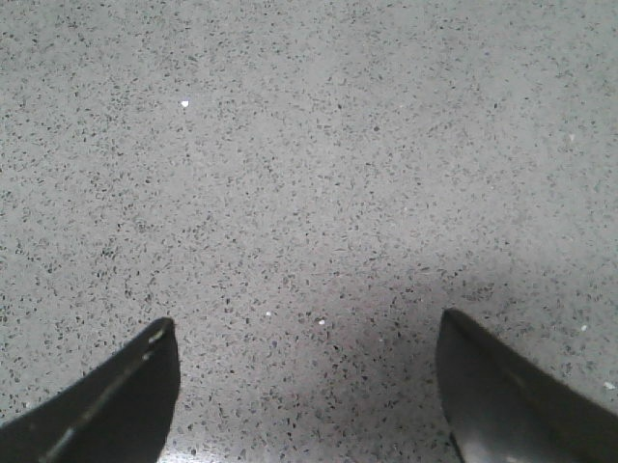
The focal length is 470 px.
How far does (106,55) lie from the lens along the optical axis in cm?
31.0

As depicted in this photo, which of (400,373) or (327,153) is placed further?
(327,153)

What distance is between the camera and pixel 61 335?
0.25 meters

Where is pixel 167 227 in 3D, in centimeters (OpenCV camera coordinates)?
(-7.7, 0.4, 26.7)

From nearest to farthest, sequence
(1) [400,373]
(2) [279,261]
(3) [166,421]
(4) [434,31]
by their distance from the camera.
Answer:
(3) [166,421] < (1) [400,373] < (2) [279,261] < (4) [434,31]

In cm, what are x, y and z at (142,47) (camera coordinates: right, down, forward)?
(-10.6, -11.2, 31.2)

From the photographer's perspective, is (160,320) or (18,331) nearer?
(160,320)

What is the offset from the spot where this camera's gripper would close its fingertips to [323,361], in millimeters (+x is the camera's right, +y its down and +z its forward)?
(6, 39, 123)

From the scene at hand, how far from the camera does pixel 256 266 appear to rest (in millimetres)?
258

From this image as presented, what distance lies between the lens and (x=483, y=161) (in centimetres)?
27.8

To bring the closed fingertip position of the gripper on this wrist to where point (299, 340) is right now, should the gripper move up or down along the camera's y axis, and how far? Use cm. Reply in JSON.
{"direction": "down", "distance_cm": 2.9}

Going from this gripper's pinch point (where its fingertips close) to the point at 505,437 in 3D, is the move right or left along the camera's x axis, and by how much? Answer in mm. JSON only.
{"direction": "right", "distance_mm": 31}

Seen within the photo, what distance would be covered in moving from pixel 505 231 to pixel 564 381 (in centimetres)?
7.9

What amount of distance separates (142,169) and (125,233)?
4.0 cm

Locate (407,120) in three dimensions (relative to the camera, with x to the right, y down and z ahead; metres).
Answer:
(0.061, -0.061, 0.289)

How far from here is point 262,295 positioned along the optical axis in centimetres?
25.2

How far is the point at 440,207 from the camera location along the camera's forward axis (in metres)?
0.27

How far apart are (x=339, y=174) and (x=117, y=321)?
14.5cm

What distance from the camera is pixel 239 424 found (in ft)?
0.76

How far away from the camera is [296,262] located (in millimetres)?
258

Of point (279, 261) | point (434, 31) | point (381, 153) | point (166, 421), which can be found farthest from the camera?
point (434, 31)

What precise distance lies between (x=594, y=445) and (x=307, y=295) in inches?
7.59

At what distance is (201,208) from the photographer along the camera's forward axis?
27.0 centimetres

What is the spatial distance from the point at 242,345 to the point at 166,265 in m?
0.06

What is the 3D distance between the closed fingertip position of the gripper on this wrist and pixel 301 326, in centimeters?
13.2

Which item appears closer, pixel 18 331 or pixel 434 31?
pixel 18 331

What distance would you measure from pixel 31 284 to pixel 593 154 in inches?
12.70
